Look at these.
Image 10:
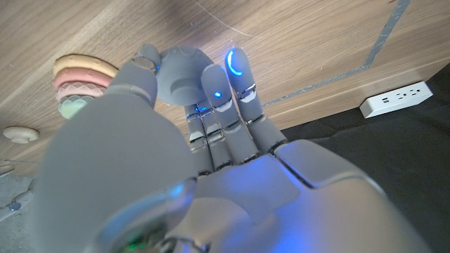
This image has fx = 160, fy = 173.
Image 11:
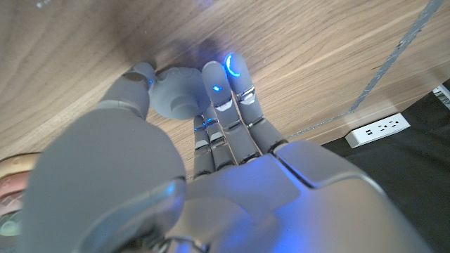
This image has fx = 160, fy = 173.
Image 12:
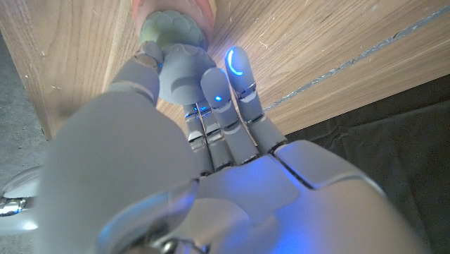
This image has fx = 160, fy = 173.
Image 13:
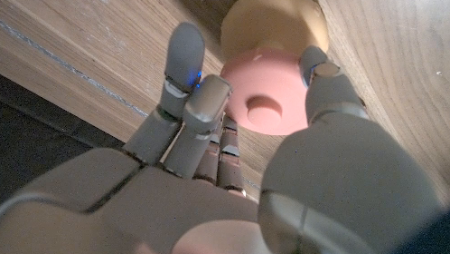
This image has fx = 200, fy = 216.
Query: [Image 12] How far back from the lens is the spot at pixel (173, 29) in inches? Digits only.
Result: 5.1
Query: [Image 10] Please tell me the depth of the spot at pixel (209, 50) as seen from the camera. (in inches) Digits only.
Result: 9.9
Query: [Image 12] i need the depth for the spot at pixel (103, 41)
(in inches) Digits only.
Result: 8.6
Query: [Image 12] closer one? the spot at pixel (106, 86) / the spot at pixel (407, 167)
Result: spot at pixel (106, 86)
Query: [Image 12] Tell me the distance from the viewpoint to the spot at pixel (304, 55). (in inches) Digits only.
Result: 10.8
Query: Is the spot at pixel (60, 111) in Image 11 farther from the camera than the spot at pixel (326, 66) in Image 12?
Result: No
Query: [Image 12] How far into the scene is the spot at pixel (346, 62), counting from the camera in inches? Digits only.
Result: 11.7
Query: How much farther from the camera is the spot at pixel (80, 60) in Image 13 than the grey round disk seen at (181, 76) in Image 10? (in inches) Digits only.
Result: 7.2
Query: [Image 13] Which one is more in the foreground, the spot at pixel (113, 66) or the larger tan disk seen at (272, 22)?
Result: larger tan disk seen at (272, 22)
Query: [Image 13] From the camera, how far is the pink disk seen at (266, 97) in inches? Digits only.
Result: 5.3
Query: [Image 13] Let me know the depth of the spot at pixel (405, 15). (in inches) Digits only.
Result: 5.6
